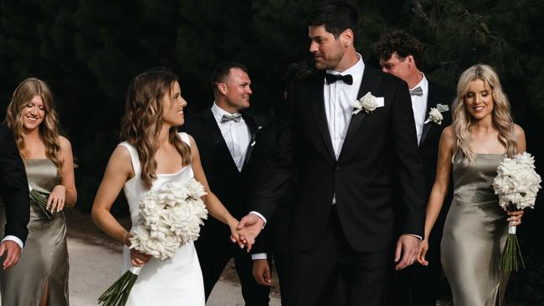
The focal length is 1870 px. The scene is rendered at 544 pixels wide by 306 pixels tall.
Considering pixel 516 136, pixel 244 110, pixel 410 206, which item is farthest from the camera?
pixel 244 110

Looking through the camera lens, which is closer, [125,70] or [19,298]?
[19,298]

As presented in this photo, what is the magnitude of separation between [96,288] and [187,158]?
31.3 ft

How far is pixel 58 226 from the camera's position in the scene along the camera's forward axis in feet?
44.0

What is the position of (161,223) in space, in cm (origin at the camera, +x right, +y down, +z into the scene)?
(-59, 37, 988)

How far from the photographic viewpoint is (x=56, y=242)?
524 inches

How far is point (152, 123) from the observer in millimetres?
10656

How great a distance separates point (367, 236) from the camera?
1035 centimetres

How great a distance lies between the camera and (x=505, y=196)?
11696 millimetres

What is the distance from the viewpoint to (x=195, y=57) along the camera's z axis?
2467cm

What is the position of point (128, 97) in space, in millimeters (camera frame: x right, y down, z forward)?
(-839, -325, 10905)

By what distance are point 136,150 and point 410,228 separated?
5.37 ft

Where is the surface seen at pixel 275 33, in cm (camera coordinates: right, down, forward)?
(4, -131, 2050)

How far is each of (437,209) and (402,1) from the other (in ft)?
23.2

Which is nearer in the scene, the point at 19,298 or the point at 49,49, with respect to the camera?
the point at 19,298

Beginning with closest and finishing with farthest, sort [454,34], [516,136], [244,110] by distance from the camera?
1. [516,136]
2. [454,34]
3. [244,110]

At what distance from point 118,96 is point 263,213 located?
1798 cm

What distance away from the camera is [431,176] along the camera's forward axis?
13.3 m

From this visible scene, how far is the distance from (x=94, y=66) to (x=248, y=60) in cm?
635

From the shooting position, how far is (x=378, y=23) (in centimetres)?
1762

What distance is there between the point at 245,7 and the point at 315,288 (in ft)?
44.9

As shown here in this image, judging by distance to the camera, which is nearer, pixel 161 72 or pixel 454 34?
pixel 161 72

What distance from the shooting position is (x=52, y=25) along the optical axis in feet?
108
